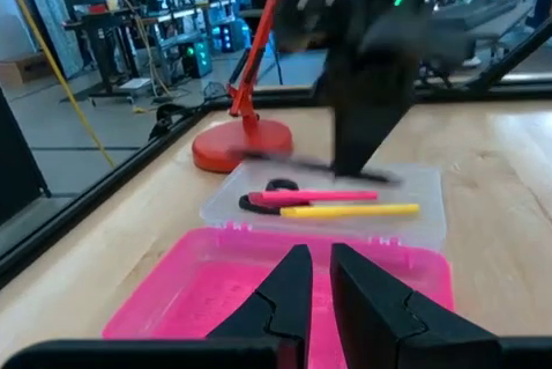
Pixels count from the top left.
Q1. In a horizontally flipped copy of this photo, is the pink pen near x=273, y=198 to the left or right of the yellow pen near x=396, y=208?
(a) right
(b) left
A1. (a)

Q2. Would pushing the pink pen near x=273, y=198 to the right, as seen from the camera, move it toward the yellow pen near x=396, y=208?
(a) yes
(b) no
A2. (a)

